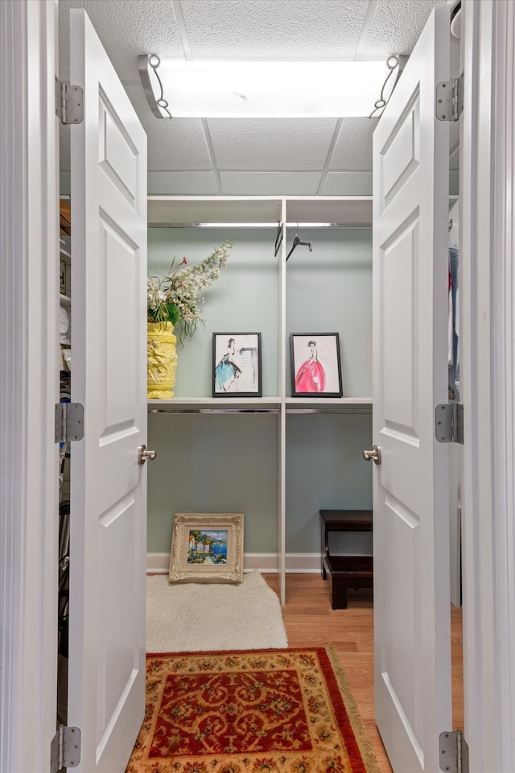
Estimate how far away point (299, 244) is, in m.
2.449
